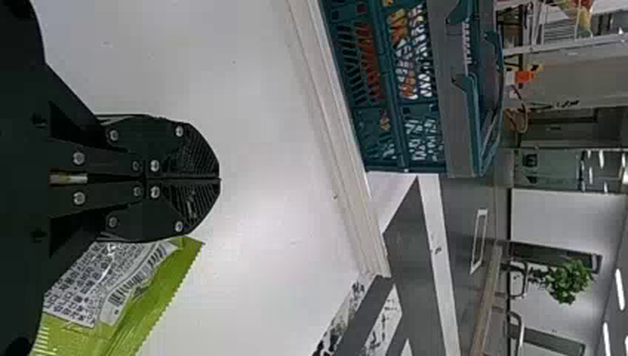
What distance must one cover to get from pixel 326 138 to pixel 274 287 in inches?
6.88

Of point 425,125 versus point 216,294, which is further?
point 425,125

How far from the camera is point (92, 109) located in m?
0.194

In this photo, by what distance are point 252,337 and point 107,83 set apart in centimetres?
25.1

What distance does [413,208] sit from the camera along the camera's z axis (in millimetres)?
2860

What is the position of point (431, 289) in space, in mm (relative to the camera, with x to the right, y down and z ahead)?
(1216, 1225, 3461)

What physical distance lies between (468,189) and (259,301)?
504.0 cm

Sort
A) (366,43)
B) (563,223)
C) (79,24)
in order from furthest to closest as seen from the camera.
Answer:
(563,223) → (366,43) → (79,24)

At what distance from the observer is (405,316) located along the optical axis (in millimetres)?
2839

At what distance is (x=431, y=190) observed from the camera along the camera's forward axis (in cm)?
327.9

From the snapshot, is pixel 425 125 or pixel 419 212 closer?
pixel 425 125

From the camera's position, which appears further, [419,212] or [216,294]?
[419,212]

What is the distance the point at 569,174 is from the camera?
8280 mm

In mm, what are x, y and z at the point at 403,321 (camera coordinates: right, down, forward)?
(744, 1273, 2820)

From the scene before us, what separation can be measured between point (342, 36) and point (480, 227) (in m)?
6.240

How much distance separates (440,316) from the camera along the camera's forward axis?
383.6 centimetres

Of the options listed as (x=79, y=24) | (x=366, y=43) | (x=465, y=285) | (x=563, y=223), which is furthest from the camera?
(x=563, y=223)

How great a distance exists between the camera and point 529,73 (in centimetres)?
290.8

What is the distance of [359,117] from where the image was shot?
42.3 centimetres

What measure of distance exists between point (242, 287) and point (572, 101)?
4.992 metres

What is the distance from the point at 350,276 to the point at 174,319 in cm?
27.0

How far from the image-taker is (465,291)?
5.072 m

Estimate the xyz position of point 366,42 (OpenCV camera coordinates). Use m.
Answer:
(0.054, -0.153, 0.366)
